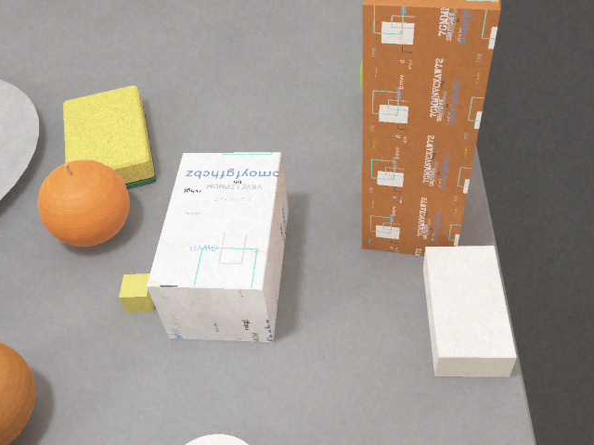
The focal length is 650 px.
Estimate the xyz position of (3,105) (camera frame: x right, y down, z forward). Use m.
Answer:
(-0.282, -0.113, 0.618)

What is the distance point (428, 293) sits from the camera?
44.4 centimetres

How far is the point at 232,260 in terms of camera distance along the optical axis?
0.410 metres

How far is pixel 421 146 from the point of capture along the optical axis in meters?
0.400

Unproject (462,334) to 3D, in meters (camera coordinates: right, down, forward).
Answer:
(0.103, 0.069, 0.408)

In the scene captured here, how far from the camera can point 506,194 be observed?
149.3 cm

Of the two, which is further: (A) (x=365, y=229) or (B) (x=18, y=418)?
(A) (x=365, y=229)

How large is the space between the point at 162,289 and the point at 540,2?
1.900m

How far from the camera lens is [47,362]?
0.446 metres

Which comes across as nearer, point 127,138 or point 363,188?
point 363,188

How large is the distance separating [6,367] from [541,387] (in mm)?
1035

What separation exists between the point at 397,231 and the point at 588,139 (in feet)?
4.269

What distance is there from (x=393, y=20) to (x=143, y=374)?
27.4cm

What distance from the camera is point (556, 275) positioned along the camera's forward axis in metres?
1.341

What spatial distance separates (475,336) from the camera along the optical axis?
1.331 ft

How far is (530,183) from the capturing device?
4.951ft

